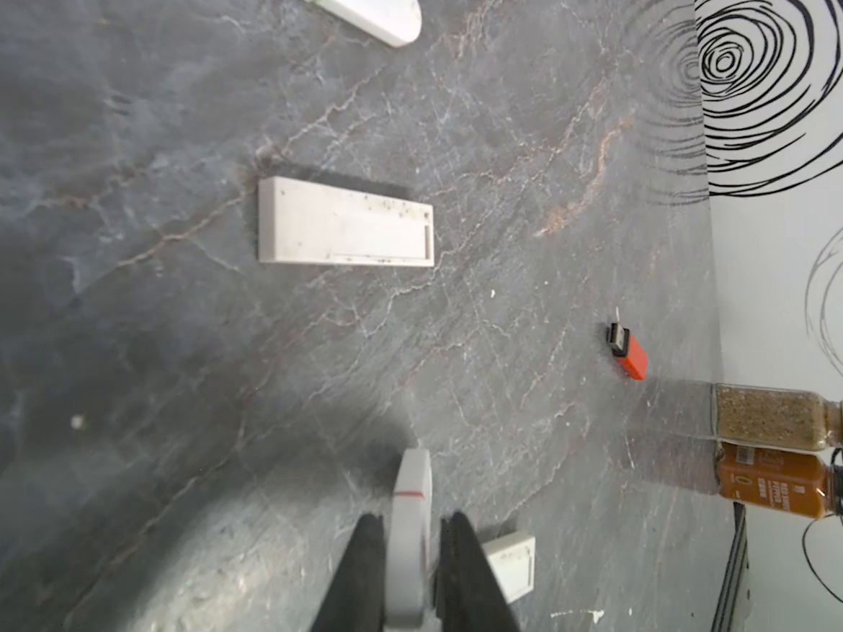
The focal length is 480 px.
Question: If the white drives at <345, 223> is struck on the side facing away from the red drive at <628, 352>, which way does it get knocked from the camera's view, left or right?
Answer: right

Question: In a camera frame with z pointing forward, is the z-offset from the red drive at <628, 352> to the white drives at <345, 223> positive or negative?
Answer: negative

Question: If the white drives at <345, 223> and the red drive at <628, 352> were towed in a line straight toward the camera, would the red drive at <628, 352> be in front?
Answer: no

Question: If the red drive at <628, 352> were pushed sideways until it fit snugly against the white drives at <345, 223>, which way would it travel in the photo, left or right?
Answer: left

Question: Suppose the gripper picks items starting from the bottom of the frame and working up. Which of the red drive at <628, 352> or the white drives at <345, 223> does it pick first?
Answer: the red drive

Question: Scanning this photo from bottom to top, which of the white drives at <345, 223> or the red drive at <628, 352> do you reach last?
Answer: the white drives

